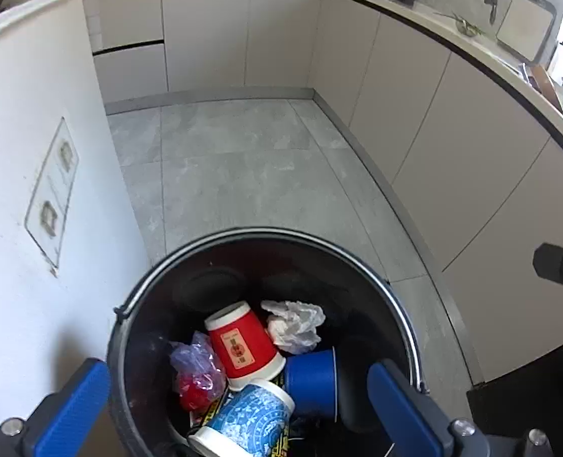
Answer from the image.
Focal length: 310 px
So how far is the surface at (108, 364) from the surface at (75, 331), in cm? A rough figure will do. Number only.
13
Checking: how far is the surface at (58, 116) from my camera right now, in cm? A rough figure will do. Number only.
28
Is the gap between the camera and the surface at (75, 331) smaller than 50 centimeters?
yes
Guess how far the surface at (489, 170) is from the lens. Give it in cm. A rough figure will do. Number only.
79
Need depth of the surface at (309, 52) from the camera. Give it in cm. A rough figure will do. Number only.
160
how far away is the surface at (108, 364) from the camera in this shot
Give it in cm. A rough figure will do. Number only.
18
Estimate the distance between the camera and the surface at (163, 217). Give it in cm. A rough figure will do. Number only.
111
